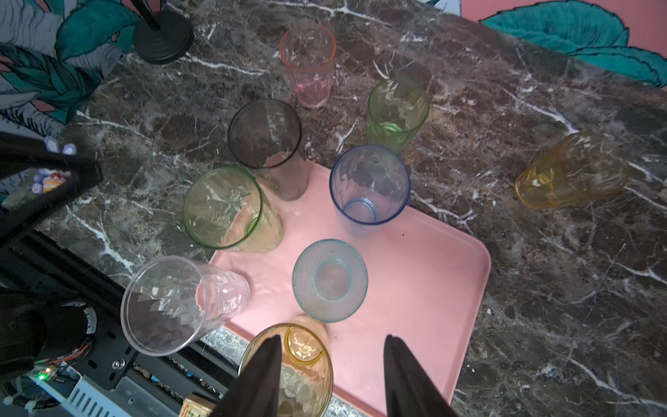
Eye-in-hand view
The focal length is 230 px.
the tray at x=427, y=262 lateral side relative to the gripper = right
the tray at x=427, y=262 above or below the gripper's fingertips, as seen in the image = above
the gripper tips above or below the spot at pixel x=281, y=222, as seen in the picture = below
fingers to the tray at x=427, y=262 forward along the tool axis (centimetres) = 22.4
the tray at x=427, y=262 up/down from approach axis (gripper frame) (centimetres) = down: 13.2
